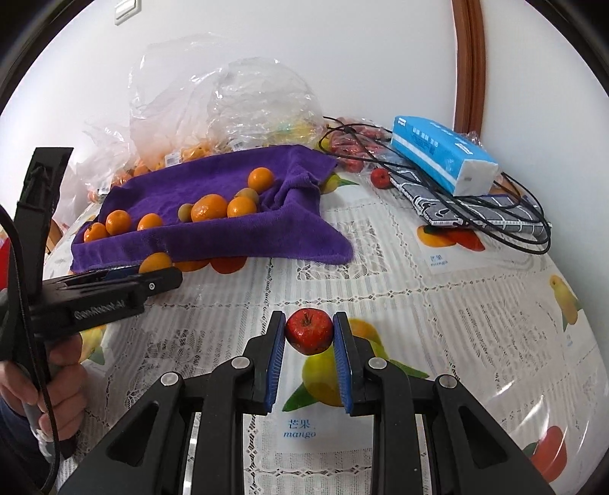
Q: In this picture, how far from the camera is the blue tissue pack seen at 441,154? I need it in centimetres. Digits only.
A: 24
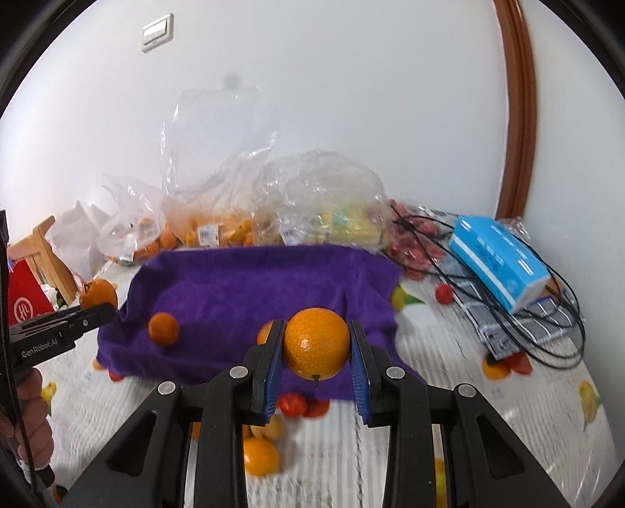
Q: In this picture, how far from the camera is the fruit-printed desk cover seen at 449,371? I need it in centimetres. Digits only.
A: 20
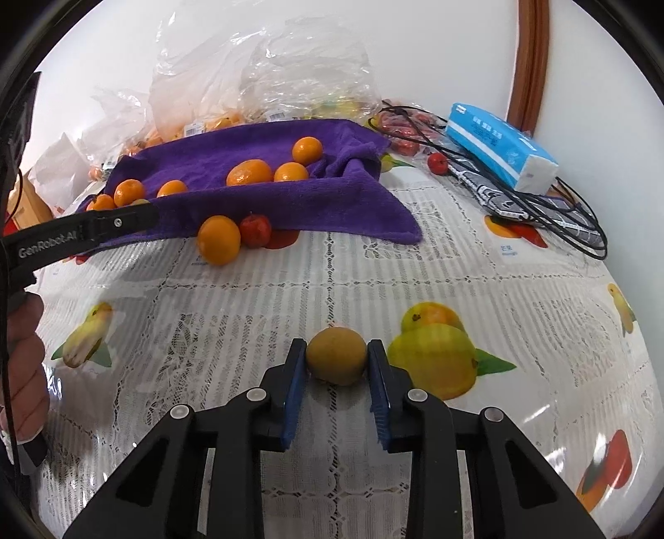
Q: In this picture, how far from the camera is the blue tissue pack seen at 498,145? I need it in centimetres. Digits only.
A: 23
